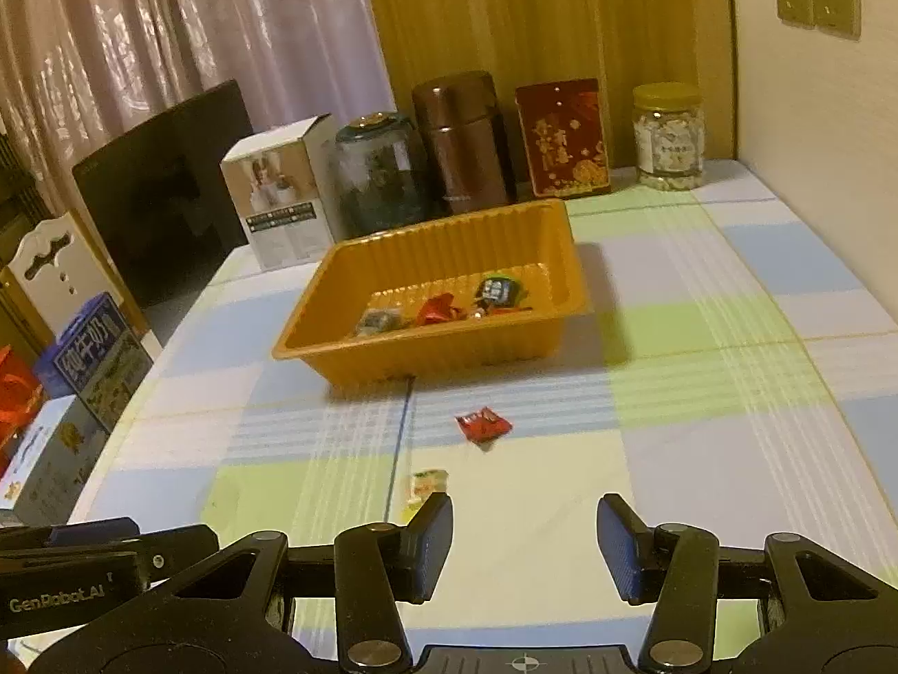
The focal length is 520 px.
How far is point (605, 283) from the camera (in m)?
0.51
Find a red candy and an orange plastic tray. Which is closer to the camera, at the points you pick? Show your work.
Red candy: at (482, 425), depth ≈ 38.3 cm
Orange plastic tray: at (405, 266), depth ≈ 56.2 cm
Comparison: 38.3 < 56.2
Closer to the camera: red candy
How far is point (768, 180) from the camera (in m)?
0.64
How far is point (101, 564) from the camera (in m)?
0.12
